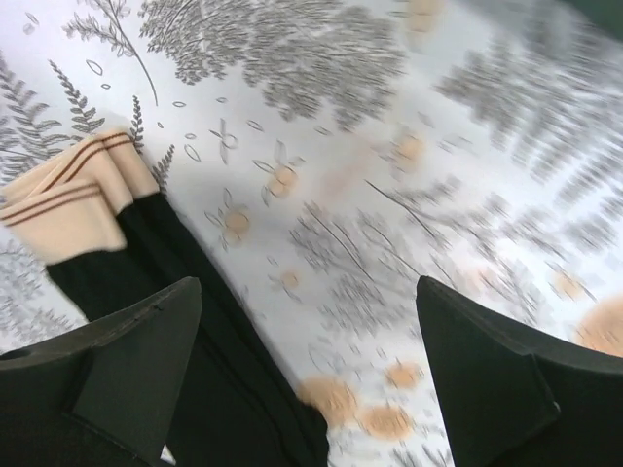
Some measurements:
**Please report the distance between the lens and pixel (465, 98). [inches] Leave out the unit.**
6.7

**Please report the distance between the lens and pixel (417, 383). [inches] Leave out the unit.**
9.0

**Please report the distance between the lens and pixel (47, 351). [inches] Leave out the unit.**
3.0

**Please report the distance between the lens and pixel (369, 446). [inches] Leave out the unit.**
9.8

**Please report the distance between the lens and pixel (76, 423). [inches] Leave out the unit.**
2.8

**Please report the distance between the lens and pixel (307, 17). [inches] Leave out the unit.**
6.5

